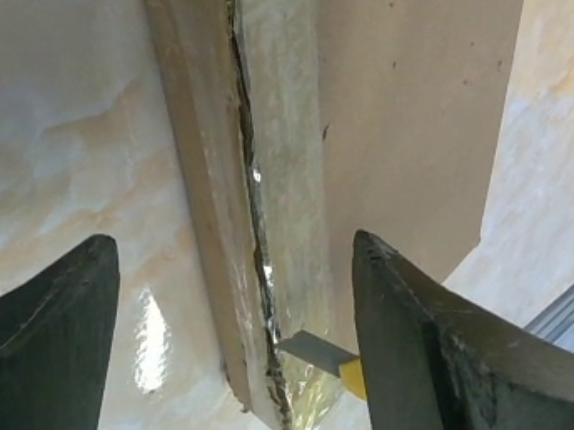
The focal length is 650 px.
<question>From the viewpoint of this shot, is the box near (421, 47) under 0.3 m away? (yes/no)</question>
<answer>Yes</answer>
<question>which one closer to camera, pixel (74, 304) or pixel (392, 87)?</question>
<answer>Pixel (74, 304)</answer>
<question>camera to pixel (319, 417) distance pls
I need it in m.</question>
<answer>Approximately 0.251 m</answer>
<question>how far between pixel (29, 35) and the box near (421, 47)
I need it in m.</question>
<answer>Approximately 0.108 m</answer>
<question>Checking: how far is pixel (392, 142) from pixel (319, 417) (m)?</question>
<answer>Approximately 0.112 m</answer>
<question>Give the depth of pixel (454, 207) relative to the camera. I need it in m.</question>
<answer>Approximately 0.267 m</answer>
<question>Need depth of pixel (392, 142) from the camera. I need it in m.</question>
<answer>Approximately 0.199 m</answer>
